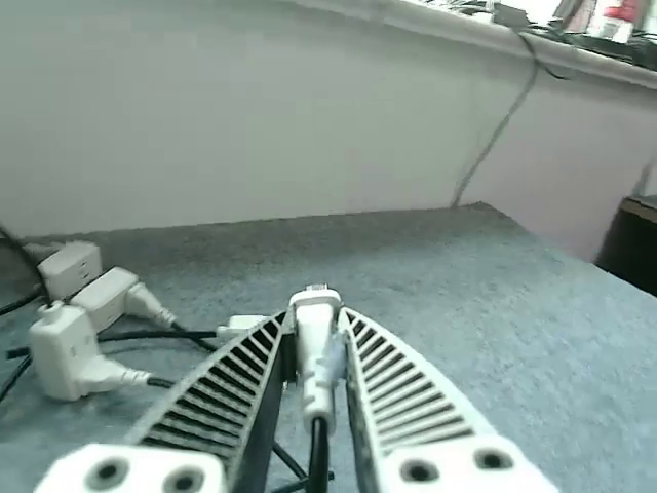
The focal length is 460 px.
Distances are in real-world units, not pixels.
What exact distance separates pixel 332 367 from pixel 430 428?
4.2 cm

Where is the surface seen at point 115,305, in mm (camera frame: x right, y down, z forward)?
(-149, 41, 326)

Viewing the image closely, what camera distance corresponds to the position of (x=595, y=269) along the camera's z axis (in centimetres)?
59.7

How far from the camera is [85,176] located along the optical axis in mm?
419

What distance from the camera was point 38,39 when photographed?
35.7 centimetres

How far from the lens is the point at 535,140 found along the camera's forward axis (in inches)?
31.04

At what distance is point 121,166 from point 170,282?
5.00 inches

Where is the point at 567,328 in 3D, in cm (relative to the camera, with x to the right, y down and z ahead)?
(23.1, 7.8, 45.1)

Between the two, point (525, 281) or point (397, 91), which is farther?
point (397, 91)

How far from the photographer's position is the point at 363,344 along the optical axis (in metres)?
0.113

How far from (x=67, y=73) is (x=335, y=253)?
292 mm

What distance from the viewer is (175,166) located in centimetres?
46.1

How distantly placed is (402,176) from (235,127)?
0.265m

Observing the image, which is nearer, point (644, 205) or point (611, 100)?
point (611, 100)

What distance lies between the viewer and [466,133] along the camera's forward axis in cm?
68.6

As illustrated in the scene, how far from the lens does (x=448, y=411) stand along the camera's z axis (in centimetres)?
8.8

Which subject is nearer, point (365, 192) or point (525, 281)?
point (525, 281)
